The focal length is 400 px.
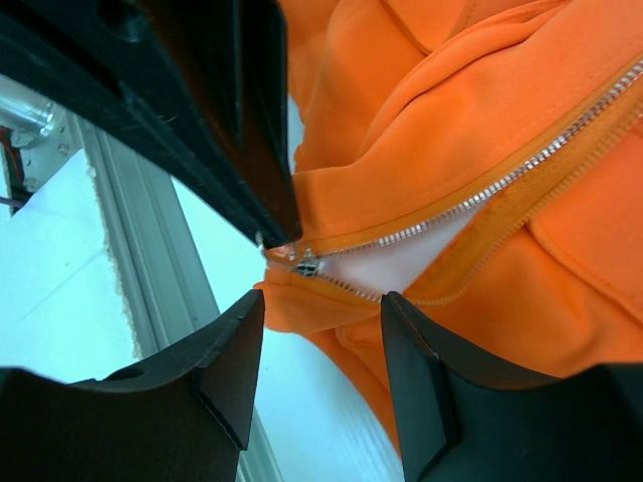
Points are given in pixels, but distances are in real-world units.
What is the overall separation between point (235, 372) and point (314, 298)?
0.070m

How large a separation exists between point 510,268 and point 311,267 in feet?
0.344

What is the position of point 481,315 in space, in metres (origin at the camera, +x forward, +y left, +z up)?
(0.203, -0.079, -0.036)

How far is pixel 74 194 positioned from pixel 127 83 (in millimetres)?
367

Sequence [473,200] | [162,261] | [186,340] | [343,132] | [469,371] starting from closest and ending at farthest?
[469,371] → [186,340] → [473,200] → [343,132] → [162,261]

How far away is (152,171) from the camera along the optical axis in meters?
0.362

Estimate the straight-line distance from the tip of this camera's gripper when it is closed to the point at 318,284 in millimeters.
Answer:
18

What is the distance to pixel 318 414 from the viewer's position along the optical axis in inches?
9.85

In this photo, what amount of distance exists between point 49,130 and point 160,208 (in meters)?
0.198

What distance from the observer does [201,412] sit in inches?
2.94

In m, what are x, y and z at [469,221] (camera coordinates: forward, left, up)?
(0.177, -0.063, 0.011)

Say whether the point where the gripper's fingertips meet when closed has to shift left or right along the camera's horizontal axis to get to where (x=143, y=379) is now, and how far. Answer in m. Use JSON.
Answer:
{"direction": "left", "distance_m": 0.031}

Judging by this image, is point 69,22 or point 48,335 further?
point 48,335

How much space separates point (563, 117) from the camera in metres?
0.148

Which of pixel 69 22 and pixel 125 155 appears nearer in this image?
pixel 69 22

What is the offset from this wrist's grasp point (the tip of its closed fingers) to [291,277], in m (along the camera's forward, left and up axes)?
(0.017, 0.013, 0.008)

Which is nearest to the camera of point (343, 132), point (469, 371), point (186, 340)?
point (469, 371)

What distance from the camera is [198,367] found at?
0.081 m

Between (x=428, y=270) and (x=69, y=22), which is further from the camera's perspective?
(x=428, y=270)

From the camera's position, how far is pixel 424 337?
3.88 inches

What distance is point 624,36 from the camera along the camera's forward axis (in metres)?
0.141

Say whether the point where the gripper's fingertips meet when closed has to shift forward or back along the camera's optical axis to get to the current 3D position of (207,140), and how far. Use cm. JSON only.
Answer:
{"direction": "back", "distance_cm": 4.4}

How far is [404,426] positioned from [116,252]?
330 millimetres

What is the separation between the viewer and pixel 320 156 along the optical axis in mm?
235

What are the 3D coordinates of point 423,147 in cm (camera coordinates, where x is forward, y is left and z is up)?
(16.4, -3.9, 4.1)

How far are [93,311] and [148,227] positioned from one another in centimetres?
8.9

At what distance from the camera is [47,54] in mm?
89
